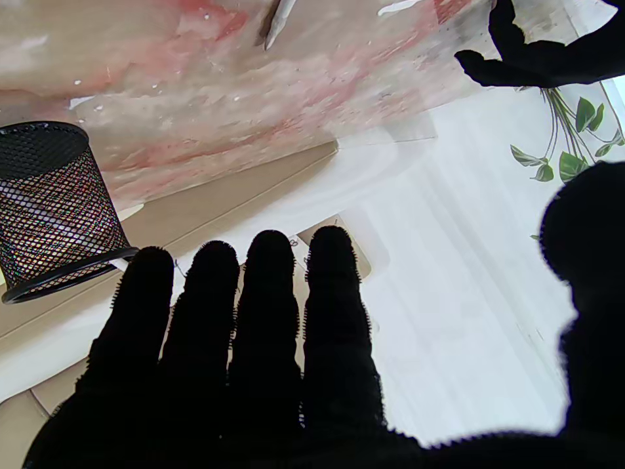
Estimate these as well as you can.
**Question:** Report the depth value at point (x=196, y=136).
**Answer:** Roughly 35.3 centimetres from the viewpoint.

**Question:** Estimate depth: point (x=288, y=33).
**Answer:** Depth: 24.8 centimetres.

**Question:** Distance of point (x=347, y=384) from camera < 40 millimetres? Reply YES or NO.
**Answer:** NO

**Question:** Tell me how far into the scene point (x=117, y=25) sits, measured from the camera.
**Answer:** It's about 16.2 centimetres away.

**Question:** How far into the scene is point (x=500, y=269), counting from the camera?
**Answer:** It's about 77.8 centimetres away.

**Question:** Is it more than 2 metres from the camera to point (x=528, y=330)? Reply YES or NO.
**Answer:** NO

